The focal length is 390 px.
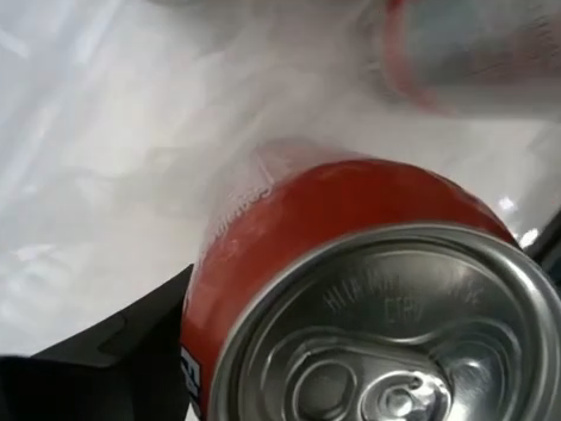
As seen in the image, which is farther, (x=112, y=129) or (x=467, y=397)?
(x=112, y=129)

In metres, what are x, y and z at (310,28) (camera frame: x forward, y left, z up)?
(0.159, -0.012, 0.075)

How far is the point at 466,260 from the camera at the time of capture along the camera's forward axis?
0.201 feet

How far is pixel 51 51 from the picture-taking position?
15.3 cm

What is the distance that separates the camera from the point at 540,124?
0.583 ft

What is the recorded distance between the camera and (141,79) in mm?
159

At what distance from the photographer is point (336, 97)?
0.167 meters

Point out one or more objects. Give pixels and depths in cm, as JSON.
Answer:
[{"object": "red can", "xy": [356, 291], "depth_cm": 6.1}]

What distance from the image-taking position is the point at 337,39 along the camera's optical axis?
0.161 meters

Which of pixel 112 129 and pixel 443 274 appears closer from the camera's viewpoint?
pixel 443 274

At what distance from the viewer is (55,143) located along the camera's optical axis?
0.162 metres

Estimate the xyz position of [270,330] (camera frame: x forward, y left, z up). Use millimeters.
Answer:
(60, 1, -19)

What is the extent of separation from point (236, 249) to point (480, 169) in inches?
6.09

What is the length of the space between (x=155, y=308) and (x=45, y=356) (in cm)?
2.1

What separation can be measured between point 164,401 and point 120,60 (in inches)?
5.27

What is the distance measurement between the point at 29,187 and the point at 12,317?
0.209 ft

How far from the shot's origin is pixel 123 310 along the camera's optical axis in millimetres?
76

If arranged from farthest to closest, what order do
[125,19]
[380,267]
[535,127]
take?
[535,127]
[125,19]
[380,267]
